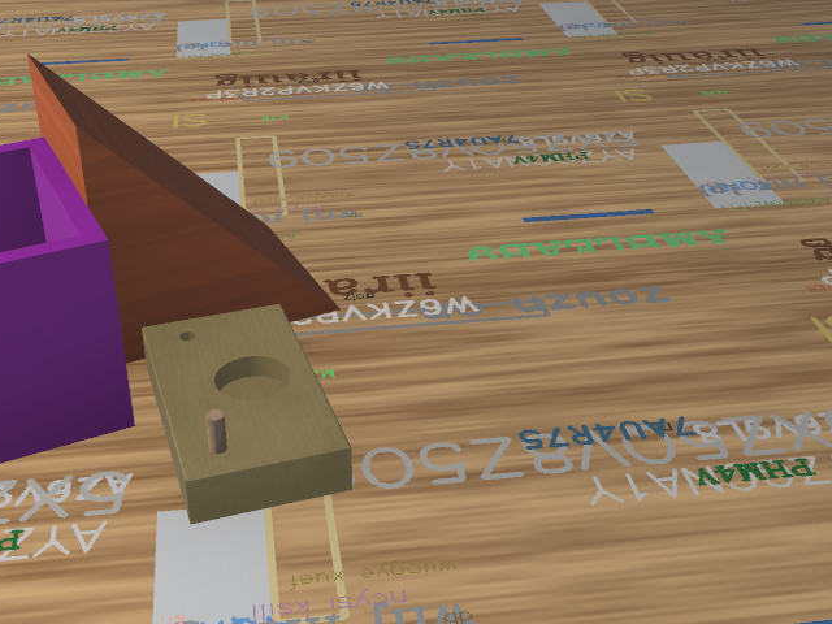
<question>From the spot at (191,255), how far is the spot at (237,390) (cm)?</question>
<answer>approximately 4.3 cm</answer>
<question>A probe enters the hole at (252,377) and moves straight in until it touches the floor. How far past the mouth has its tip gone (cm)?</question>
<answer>approximately 0.7 cm</answer>
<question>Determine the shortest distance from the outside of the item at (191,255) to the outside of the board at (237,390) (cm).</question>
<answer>approximately 0.4 cm</answer>
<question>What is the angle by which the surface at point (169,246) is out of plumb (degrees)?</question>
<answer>approximately 0°</answer>
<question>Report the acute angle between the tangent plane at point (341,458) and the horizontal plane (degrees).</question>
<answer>approximately 90°</answer>
